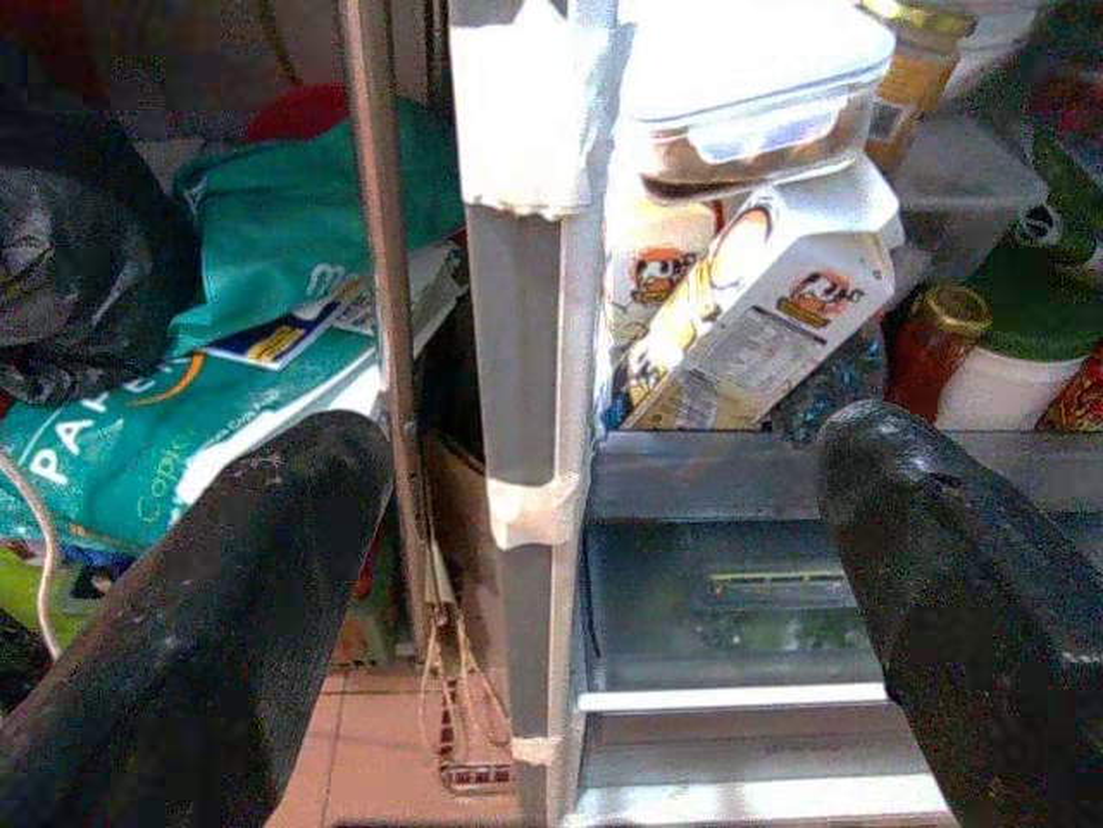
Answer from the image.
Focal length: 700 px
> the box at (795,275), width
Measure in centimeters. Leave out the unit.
8.6
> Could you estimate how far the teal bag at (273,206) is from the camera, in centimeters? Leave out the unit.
48.4
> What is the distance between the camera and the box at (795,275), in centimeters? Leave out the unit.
34.5
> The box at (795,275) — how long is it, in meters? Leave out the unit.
0.189
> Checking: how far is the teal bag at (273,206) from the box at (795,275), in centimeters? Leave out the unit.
35.2
